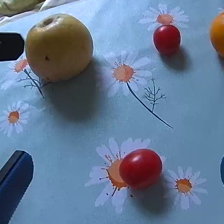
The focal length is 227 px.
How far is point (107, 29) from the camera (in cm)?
27.7
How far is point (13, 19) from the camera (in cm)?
62.7
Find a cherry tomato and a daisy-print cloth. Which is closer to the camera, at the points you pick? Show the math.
Cherry tomato: pixel (140, 168), depth ≈ 15.8 cm
Daisy-print cloth: pixel (198, 118), depth ≈ 19.9 cm
Comparison: 15.8 < 19.9
Answer: cherry tomato
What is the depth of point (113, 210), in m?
0.165
